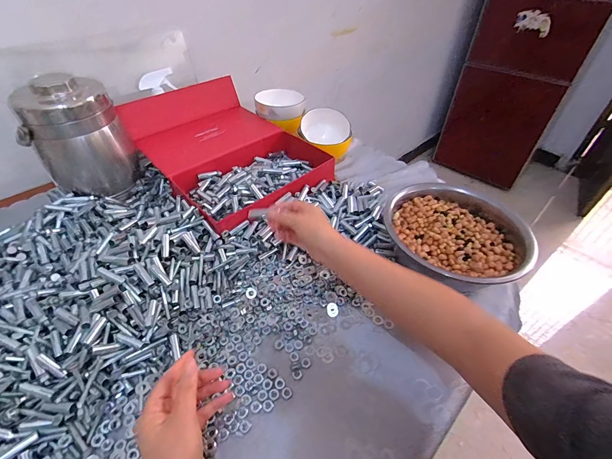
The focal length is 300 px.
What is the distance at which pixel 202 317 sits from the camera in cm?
45.3

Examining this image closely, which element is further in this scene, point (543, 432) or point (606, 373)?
point (606, 373)

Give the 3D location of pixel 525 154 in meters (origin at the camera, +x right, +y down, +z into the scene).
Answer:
(1.494, -0.509, 2.053)

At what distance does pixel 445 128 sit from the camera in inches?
90.84

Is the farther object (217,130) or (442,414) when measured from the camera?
(217,130)

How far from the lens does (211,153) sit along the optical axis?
67.6cm

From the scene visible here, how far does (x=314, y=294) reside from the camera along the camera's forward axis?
48.7 centimetres

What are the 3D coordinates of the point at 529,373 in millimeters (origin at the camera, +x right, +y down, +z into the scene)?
(209, 134, 281)

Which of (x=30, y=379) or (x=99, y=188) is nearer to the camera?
(x=30, y=379)

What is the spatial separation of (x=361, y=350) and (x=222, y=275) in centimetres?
25.1

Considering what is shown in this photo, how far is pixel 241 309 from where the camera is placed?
461 mm

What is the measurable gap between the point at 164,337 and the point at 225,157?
1.332 feet

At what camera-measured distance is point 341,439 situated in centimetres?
35.4

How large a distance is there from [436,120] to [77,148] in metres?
2.217

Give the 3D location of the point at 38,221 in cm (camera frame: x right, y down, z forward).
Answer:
(-49.3, -1.5, 55.6)

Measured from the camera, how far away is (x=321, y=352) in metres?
0.427

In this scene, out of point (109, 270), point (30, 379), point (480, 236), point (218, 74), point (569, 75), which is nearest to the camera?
point (30, 379)

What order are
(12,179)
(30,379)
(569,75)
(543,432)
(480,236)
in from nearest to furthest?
(543,432) → (30,379) → (480,236) → (12,179) → (569,75)

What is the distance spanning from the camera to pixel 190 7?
0.846 meters

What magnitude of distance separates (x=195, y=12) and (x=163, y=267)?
2.565 feet

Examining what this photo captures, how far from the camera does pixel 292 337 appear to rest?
0.437 m

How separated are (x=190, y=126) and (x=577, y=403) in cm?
83.1

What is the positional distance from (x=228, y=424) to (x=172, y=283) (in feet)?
0.701
